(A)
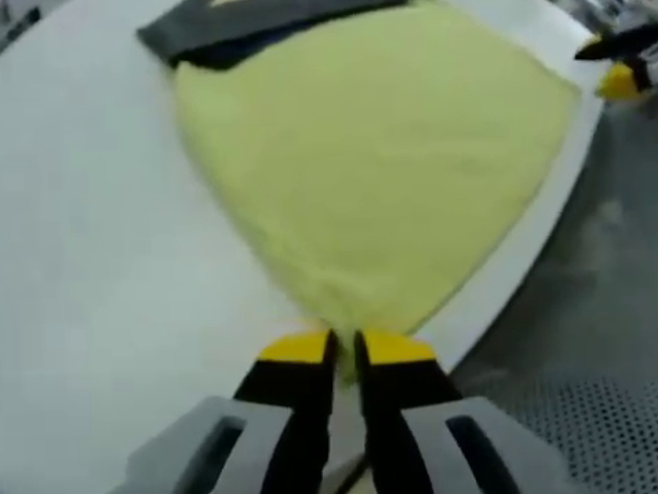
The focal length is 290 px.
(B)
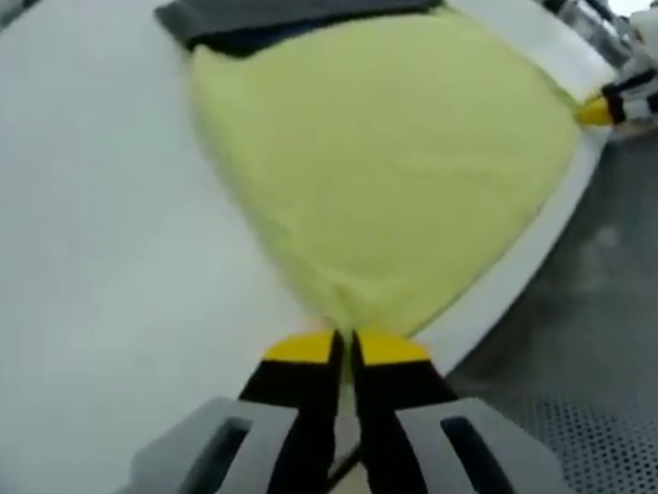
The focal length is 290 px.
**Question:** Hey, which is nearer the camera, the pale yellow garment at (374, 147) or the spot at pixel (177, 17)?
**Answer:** The pale yellow garment at (374, 147)

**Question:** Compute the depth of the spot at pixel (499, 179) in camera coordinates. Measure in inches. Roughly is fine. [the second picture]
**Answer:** 7 inches

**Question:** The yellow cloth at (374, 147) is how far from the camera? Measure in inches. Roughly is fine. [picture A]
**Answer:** 6 inches

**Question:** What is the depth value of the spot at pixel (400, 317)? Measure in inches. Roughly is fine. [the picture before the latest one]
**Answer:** 5 inches

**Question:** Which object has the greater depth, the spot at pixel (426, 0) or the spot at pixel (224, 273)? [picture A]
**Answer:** The spot at pixel (426, 0)

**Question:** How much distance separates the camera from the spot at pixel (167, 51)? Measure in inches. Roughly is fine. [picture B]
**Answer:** 7 inches

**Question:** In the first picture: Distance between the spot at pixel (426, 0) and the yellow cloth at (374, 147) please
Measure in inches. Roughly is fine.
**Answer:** 11 inches

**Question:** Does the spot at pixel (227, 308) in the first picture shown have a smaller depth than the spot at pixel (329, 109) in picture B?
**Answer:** Yes

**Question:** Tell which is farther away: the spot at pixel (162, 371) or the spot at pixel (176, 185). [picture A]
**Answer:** The spot at pixel (176, 185)

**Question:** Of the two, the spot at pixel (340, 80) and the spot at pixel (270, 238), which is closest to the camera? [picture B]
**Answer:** The spot at pixel (270, 238)

